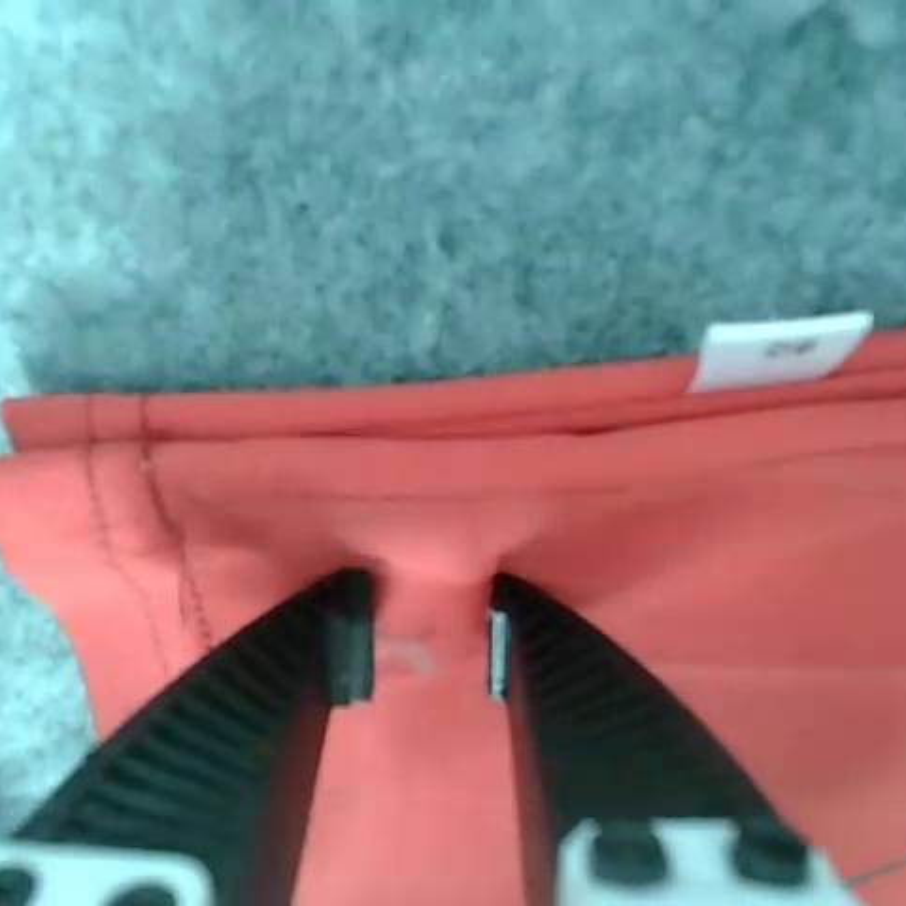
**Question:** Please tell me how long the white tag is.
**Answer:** 2.1 cm

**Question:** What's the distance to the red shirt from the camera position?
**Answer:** 11.9 cm

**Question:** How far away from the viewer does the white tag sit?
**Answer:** 10.8 cm

